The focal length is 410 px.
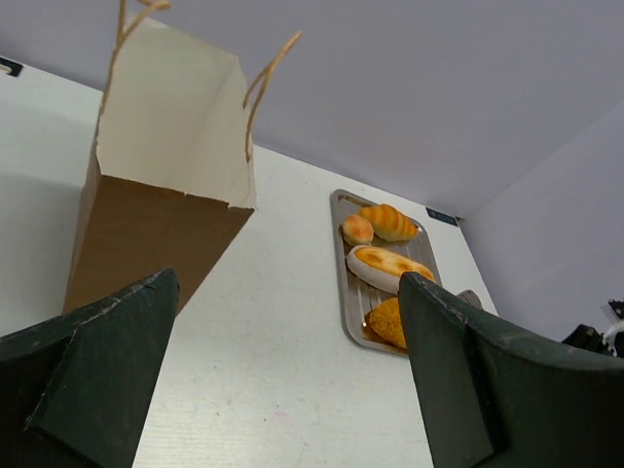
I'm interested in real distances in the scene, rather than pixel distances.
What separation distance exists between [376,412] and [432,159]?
562 mm

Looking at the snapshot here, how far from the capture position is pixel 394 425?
59.1 centimetres

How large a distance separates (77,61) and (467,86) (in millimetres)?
684

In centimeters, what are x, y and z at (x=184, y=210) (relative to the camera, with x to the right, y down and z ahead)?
(-9.4, -1.7, 29.5)

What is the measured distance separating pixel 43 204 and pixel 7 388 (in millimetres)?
528

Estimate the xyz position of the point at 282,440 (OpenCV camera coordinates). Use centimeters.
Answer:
(-3.7, 25.3, 49.0)

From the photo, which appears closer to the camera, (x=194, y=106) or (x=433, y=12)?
(x=194, y=106)

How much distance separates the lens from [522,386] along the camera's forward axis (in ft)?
0.220

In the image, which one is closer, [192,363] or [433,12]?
[192,363]

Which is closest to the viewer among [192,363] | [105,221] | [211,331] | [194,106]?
[105,221]

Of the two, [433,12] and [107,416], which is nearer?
[107,416]

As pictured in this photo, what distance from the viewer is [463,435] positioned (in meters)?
0.091

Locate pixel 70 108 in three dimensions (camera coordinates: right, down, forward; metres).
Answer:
(-0.375, -0.194, 0.609)

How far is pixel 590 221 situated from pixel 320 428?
70.3cm

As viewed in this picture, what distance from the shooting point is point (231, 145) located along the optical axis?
0.381 metres

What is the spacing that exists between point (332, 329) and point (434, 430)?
0.533 metres

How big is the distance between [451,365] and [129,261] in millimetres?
304

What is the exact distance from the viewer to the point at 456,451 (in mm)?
95

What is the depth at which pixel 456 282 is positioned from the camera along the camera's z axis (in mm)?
902

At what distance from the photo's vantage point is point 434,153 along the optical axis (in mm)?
896

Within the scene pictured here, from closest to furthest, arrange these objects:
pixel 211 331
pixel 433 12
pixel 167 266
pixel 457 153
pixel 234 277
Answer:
pixel 167 266
pixel 211 331
pixel 234 277
pixel 433 12
pixel 457 153

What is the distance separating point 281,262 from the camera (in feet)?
2.161

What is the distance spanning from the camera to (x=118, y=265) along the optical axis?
33.9cm
